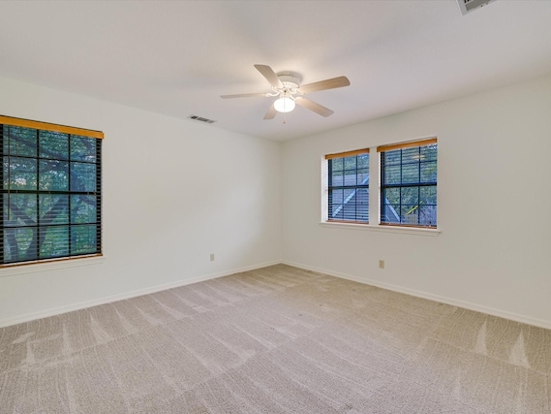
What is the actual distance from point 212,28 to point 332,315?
289cm

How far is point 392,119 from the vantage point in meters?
3.83

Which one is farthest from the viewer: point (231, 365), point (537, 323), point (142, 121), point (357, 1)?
point (142, 121)

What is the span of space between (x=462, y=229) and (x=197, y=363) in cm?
318

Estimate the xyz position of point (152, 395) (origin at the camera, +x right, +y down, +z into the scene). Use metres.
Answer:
(-0.81, 1.23, 1.73)

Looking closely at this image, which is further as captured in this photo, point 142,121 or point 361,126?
point 361,126

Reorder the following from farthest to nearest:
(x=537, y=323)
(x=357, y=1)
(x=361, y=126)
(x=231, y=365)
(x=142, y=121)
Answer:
(x=361, y=126) > (x=142, y=121) > (x=537, y=323) > (x=231, y=365) > (x=357, y=1)

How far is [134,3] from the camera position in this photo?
1650 mm

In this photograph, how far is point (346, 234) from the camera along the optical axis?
441 centimetres

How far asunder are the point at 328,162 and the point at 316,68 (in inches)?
98.1

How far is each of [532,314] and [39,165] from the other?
5.34 meters

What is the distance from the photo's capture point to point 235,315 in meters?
2.97

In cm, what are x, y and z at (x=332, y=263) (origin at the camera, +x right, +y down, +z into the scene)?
(94, 94, 458)

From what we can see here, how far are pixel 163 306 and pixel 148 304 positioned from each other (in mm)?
207

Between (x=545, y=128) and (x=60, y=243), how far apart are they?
5.19m

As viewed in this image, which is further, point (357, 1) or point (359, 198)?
point (359, 198)

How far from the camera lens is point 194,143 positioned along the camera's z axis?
13.4 ft

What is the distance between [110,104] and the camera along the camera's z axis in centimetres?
325

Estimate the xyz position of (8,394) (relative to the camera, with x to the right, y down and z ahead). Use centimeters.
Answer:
(-174, 122, 167)

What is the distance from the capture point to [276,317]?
2934 mm

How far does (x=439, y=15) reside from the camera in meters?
1.84

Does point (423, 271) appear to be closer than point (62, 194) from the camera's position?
No

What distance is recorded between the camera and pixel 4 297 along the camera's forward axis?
8.44 feet
